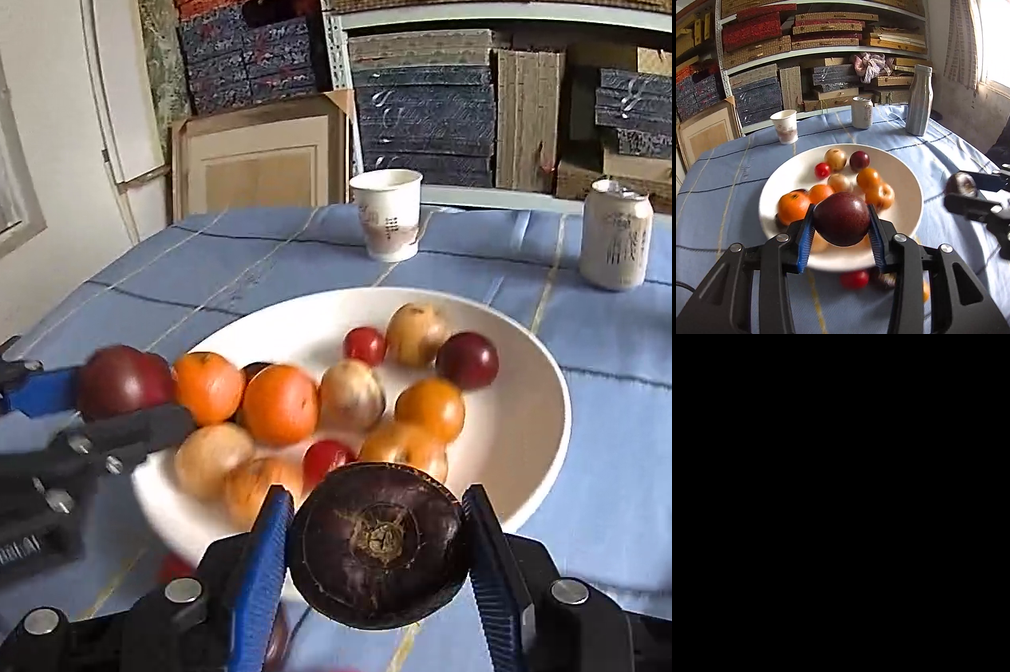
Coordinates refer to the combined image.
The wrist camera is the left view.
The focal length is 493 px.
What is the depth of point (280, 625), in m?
0.192
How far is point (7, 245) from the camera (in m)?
1.057
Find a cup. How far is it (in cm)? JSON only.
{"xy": [389, 211], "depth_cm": 46.2}
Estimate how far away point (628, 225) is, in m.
0.368
